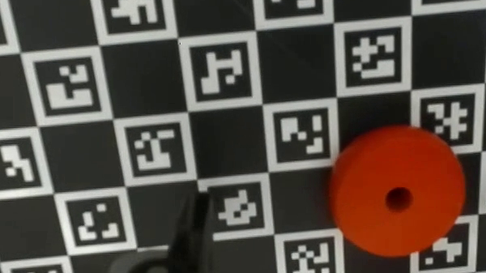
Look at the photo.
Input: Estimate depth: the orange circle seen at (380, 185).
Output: Approximately 15.8 centimeters.
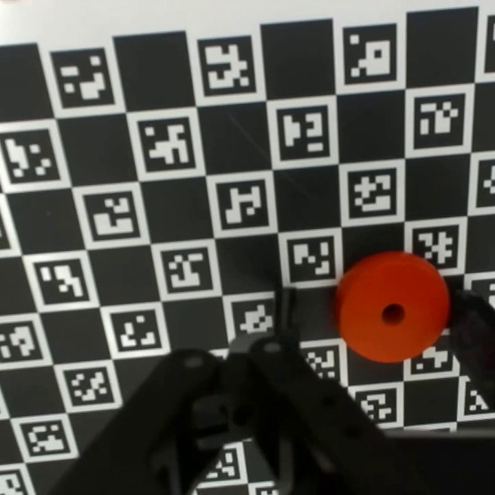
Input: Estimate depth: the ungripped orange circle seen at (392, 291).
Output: Approximately 15.6 centimeters.
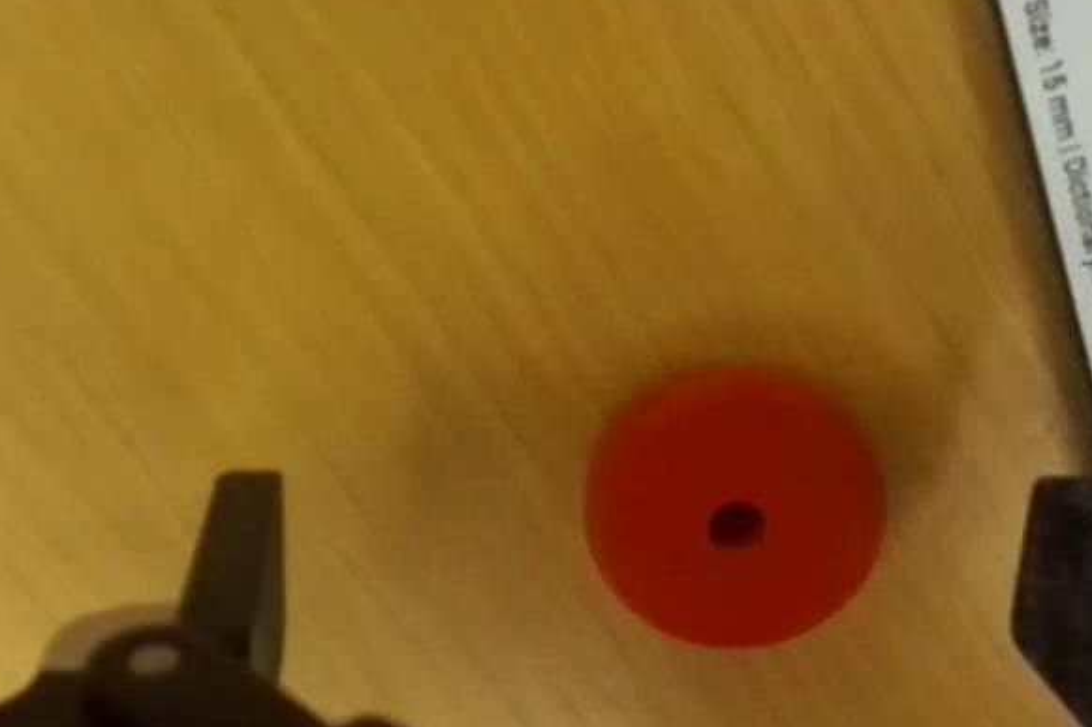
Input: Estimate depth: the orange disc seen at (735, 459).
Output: Approximately 16.9 centimeters.
